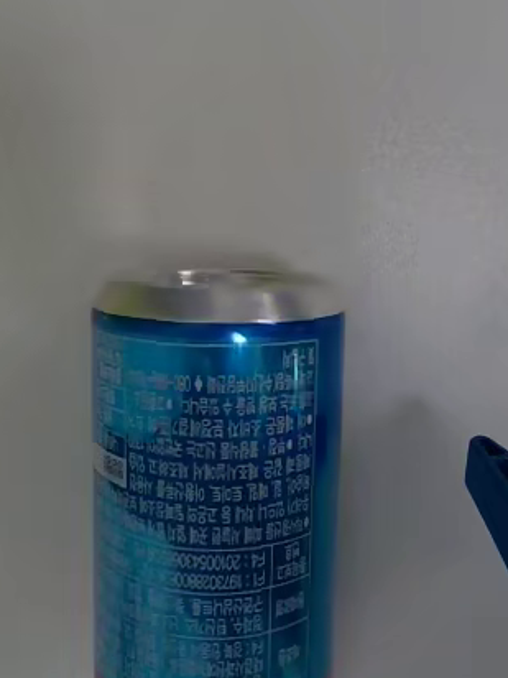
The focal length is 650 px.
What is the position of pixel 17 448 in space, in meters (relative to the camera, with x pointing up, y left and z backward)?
(-0.028, 0.061, -0.168)

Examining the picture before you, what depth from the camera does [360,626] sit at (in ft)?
0.555

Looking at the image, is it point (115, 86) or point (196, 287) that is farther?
point (115, 86)

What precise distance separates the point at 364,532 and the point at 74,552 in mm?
74

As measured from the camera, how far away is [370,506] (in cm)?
16.5

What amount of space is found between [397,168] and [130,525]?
0.325ft

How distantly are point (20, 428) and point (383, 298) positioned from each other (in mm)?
98

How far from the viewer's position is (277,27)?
0.149 metres

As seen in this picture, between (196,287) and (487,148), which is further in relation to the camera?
(487,148)

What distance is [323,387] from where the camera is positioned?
0.401 ft

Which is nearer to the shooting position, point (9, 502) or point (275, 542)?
point (275, 542)

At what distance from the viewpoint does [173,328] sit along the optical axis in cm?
11.2

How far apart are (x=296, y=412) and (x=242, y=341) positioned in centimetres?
1.7

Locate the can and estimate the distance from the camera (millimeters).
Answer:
(216, 538), 118 millimeters

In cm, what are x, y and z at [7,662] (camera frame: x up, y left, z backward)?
(-8.5, 6.6, -17.7)

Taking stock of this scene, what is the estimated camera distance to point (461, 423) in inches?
6.31

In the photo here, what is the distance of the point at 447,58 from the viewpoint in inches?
5.83

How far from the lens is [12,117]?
0.504 ft
